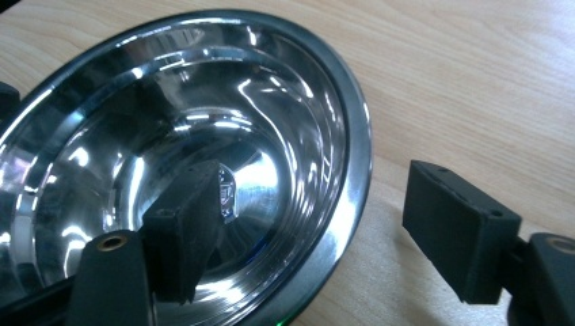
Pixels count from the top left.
From the camera, how far is the steel bowl near <205, 136>, in inches?
Around 5.2 in.
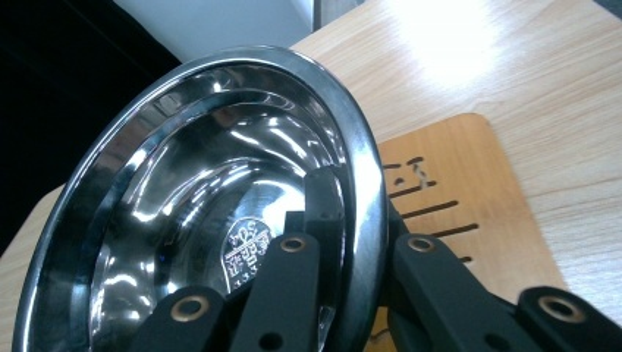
From the camera, how far is the small wooden board near <470, 198>, in inches?
Around 6.3 in.
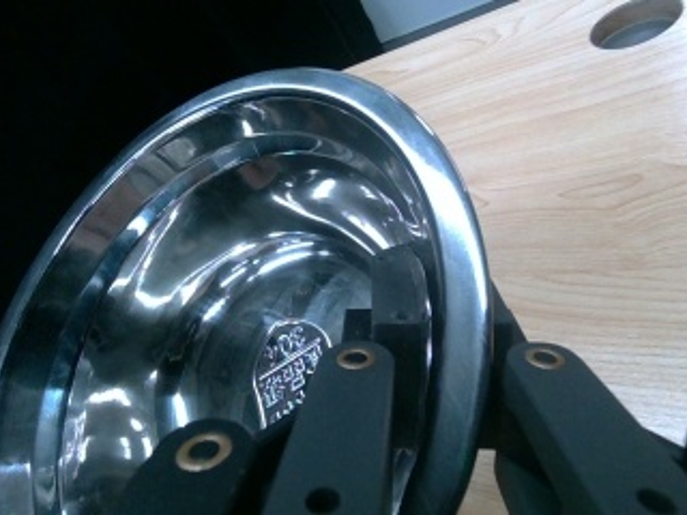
From the camera, how far is the point at <445, 93>, in inches?
Around 13.4 in.
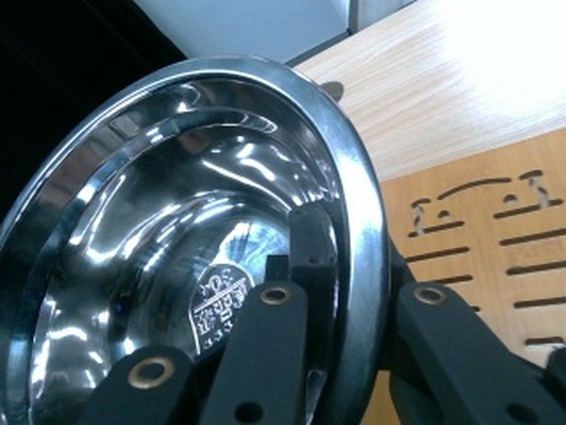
From the camera, how far is the slotted wooden board near <542, 239>, in inches?
Around 6.3 in.
